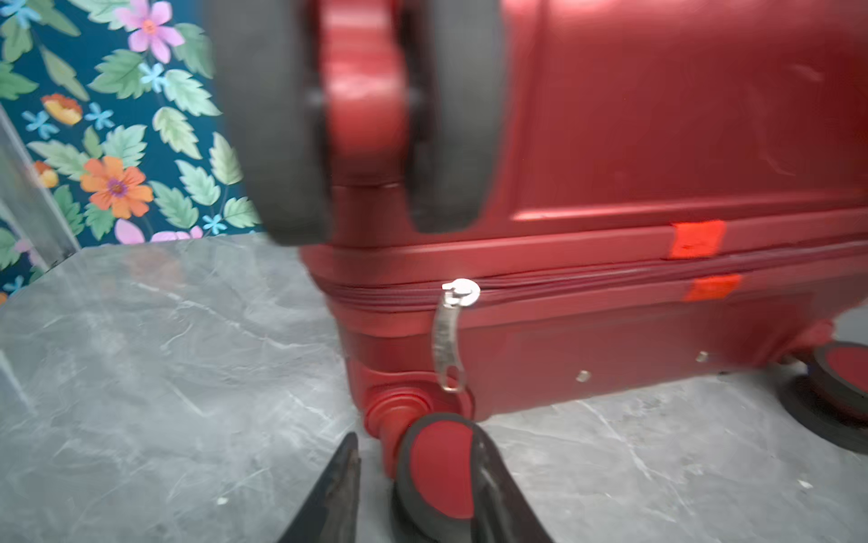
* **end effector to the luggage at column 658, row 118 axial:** 7 centimetres
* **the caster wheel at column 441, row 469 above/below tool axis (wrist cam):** down: 6 centimetres
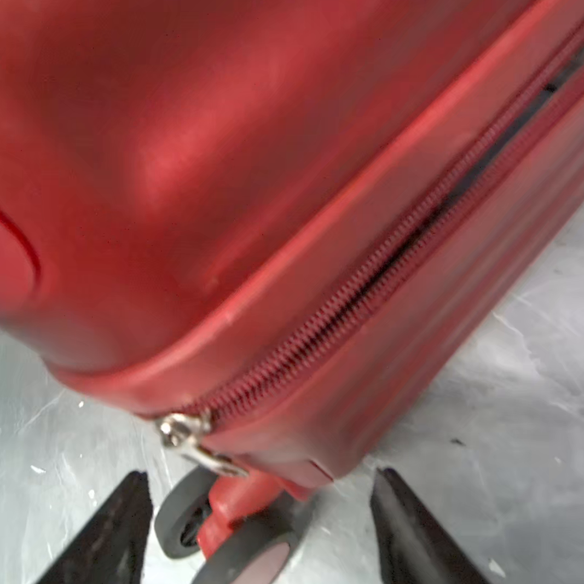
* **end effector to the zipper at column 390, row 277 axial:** 2 centimetres
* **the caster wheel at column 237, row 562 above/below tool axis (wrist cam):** down: 7 centimetres
